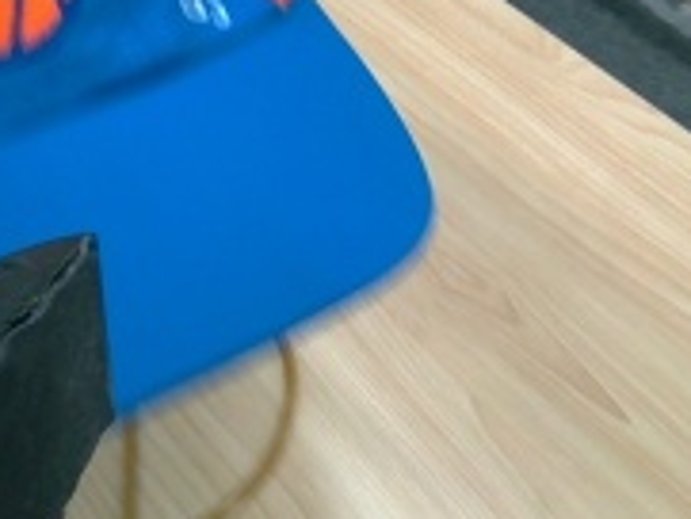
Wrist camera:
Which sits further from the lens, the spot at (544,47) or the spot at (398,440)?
The spot at (544,47).
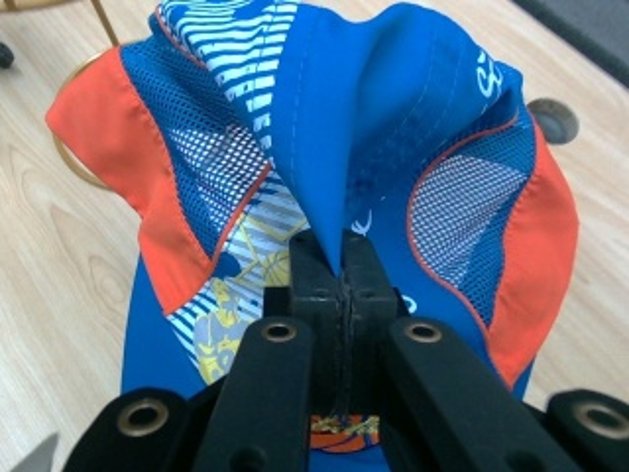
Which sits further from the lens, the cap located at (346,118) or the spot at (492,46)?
The spot at (492,46).
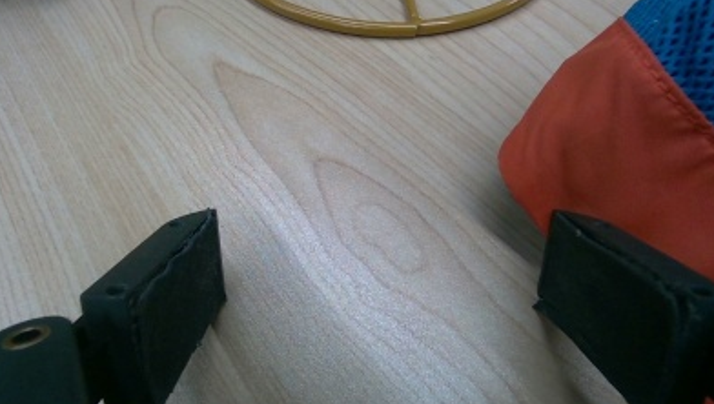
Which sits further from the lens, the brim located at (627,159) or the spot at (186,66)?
The spot at (186,66).
